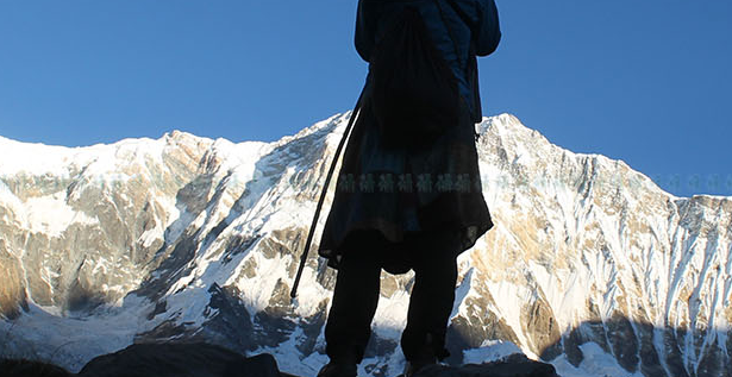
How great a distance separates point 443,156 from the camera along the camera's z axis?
27.2 feet

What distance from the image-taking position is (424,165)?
27.0 ft

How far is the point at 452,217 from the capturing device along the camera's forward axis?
27.0 feet

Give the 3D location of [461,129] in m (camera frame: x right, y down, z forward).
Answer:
(0.63, -0.39, 8.37)

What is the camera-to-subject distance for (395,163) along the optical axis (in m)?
8.26

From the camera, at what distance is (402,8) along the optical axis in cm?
837

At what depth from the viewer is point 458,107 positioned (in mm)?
8225

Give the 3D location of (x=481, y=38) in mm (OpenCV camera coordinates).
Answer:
(803, -1042, 8772)

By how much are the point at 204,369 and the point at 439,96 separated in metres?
3.46

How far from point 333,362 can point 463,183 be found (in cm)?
161

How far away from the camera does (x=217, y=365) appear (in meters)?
10.5

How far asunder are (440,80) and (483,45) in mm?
871

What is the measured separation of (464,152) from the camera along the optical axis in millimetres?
8383

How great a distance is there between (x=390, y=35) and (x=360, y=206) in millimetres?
1134

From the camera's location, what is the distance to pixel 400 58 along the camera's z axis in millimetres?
8059

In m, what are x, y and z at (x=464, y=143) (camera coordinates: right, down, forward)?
(0.66, -0.30, 8.40)
